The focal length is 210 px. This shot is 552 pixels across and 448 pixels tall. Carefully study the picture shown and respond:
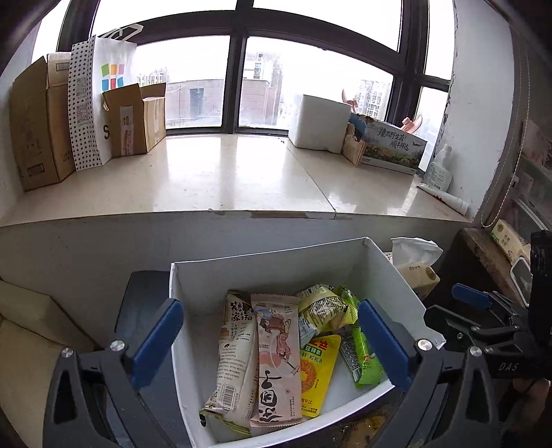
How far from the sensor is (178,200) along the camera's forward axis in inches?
12.51

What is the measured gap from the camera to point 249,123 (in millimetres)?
748

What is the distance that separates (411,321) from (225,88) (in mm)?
841

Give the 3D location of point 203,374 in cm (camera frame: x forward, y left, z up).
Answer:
(23.2, 9.3, -18.3)

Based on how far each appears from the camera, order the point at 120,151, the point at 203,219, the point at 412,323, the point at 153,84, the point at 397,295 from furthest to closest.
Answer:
1. the point at 153,84
2. the point at 120,151
3. the point at 203,219
4. the point at 397,295
5. the point at 412,323

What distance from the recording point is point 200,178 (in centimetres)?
38.7

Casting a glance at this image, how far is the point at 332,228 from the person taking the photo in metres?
0.36

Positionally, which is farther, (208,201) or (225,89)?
(225,89)

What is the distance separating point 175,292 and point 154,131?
56.1cm

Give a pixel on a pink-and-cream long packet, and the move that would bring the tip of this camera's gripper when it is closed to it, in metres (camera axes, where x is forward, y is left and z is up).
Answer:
[276, 365], offset (0.092, -0.005, -0.117)

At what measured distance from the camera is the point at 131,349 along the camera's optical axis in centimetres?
6.2

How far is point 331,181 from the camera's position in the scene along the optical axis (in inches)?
17.89

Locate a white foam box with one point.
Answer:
[320,120]

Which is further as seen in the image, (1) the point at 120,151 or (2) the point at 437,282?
(1) the point at 120,151

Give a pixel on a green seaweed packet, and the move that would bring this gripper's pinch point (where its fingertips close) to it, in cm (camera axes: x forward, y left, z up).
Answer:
(362, 348), offset (11.8, -12.6, -11.9)

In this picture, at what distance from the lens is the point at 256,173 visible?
16.91 inches

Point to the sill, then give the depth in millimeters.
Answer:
(224, 175), 406 millimeters

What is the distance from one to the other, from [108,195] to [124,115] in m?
0.29

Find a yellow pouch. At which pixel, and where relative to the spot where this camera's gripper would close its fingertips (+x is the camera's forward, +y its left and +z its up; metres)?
(317, 372), offset (0.112, -0.062, -0.147)

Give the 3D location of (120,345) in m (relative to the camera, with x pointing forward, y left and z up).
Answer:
(0.062, 0.062, -0.044)

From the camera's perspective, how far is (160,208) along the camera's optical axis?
294 mm

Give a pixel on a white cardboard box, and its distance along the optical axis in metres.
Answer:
(276,272), 0.290 metres

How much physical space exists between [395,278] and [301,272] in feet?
0.47
